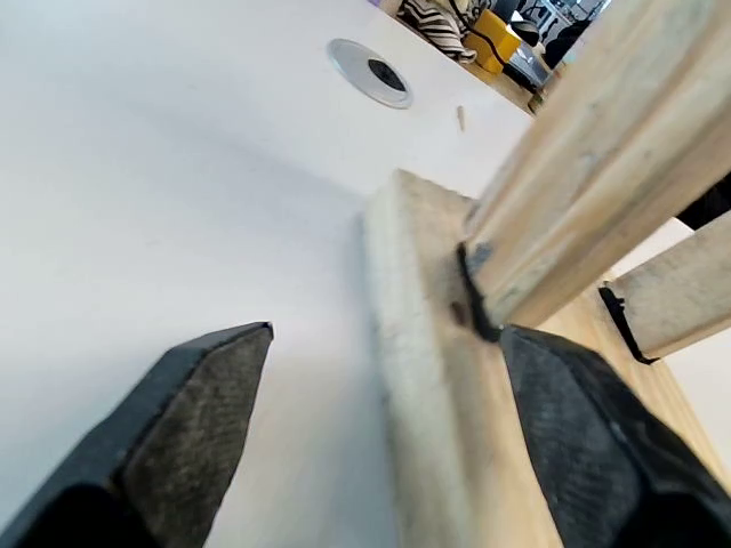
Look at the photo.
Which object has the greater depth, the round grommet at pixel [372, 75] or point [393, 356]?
the round grommet at pixel [372, 75]

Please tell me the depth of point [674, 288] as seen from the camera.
17.3 cm

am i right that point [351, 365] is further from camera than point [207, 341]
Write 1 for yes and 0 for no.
1

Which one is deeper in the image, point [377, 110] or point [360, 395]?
point [377, 110]

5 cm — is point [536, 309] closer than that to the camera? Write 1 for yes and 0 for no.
0

